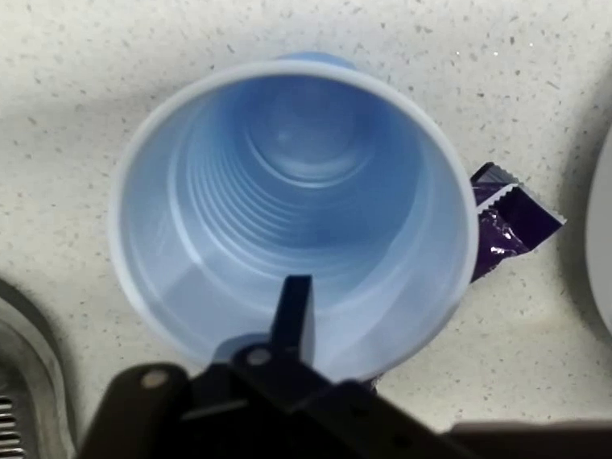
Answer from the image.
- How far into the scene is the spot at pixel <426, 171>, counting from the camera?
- approx. 17.5 cm
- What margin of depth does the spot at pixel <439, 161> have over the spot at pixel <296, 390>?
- approx. 4.7 cm
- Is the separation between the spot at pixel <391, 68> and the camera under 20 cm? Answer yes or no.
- no
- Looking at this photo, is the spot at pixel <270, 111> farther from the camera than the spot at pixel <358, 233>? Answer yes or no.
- yes
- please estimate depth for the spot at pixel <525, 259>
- approx. 28.1 cm
